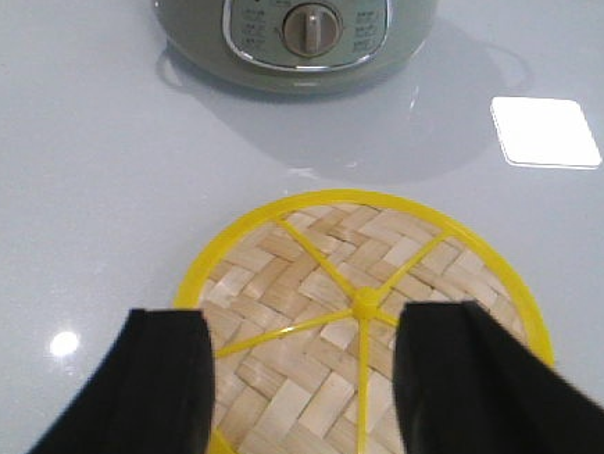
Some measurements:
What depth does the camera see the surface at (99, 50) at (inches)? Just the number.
22.7
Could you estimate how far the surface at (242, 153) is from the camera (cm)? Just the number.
51.1
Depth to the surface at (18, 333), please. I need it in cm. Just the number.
40.3
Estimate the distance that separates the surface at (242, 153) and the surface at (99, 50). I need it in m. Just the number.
0.174
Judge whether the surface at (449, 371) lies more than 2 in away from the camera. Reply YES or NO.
YES
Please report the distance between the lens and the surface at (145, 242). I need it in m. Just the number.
0.452
